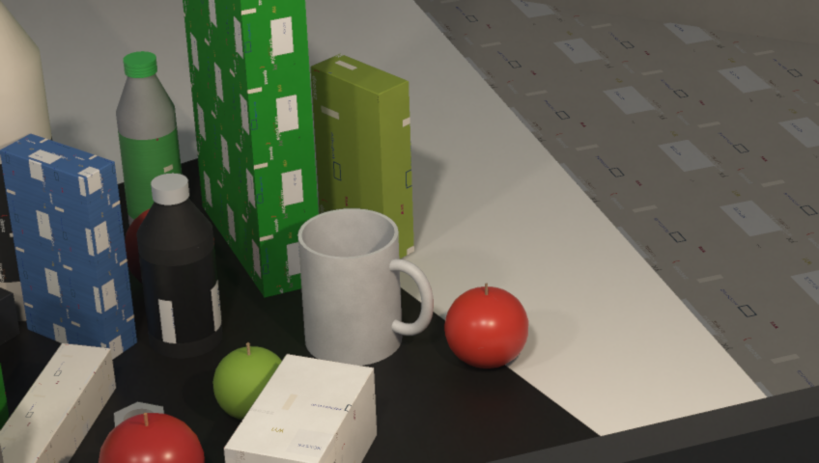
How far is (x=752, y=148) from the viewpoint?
3690 mm

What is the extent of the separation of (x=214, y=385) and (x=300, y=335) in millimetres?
140

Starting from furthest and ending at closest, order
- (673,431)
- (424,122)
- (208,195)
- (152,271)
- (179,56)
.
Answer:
(179,56), (424,122), (208,195), (152,271), (673,431)

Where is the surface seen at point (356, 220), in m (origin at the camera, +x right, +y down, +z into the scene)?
(-0.044, -0.009, 1.553)

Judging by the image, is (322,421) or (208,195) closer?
(322,421)

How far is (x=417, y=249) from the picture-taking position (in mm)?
1699

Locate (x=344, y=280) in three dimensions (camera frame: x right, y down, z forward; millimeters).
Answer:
(-53, 39, 1490)

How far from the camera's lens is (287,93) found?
154.2cm

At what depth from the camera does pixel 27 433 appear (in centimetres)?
139.5

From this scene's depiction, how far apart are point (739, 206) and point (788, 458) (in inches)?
107.89

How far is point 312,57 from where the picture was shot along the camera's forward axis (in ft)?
6.802

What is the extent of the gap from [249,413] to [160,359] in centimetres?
20.5

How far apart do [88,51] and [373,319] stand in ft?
2.411

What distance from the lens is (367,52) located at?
6.825 feet

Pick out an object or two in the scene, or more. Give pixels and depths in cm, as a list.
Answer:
- box (69, 243): 150.6 cm
- bottle (145, 131): 167.3 cm

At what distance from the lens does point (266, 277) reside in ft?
5.310

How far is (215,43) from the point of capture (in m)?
1.590

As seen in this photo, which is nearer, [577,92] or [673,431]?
[673,431]
